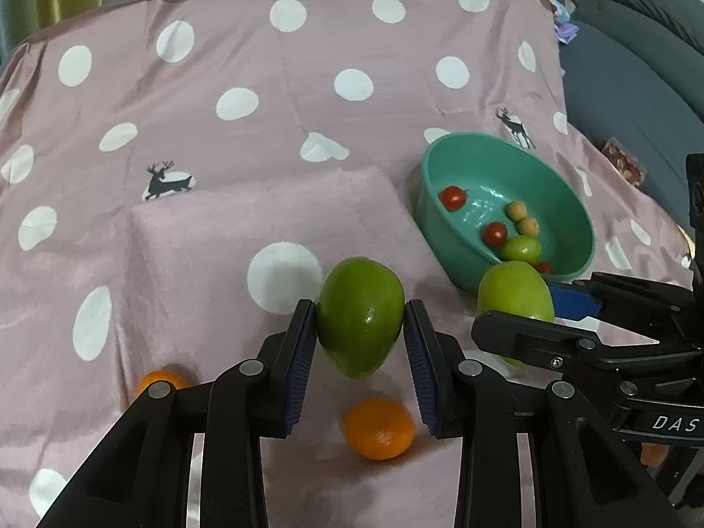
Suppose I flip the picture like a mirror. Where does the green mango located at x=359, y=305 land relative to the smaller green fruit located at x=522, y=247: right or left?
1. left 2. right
2.
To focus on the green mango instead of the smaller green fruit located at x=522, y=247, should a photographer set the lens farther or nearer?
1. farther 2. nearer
2.
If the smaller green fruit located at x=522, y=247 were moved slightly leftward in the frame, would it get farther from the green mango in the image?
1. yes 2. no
2.
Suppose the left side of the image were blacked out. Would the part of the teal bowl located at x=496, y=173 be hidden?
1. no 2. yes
1.
